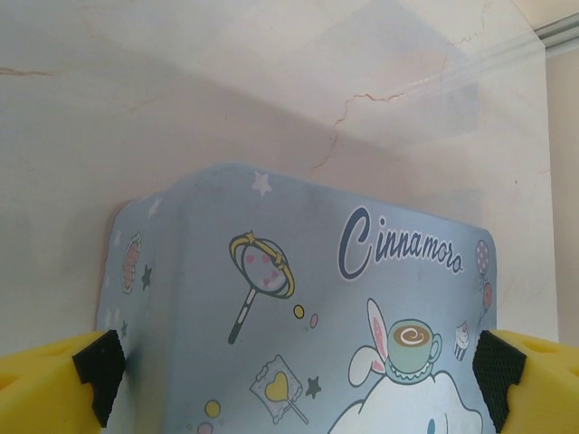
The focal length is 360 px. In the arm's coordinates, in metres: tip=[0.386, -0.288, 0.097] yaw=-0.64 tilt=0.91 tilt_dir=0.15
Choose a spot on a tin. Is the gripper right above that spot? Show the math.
Tin: pixel (298, 307)
Spot straight below the gripper: (296, 346)
Error right in the image ≈ 0.001 m
Error up in the image ≈ 0.010 m
Image right, in the arm's axes = (cos(yaw), sin(yaw)) = (cos(-0.64), sin(-0.64)) = (0.802, -0.597)
Image up, in the arm's axes = (-sin(yaw), cos(yaw)) = (0.597, 0.802)
Move = error right · image right + error up · image up = 0.001 · (0.802, -0.597) + 0.010 · (0.597, 0.802) = (0.007, 0.007) m
Goal = tip + move = (0.386, -0.288) + (0.007, 0.007) = (0.393, -0.281) m
Distance to move = √(0.007² + 0.007²) = 0.010 m
Lined up (within 0.02 m)? 0.010 < 0.02, so yes
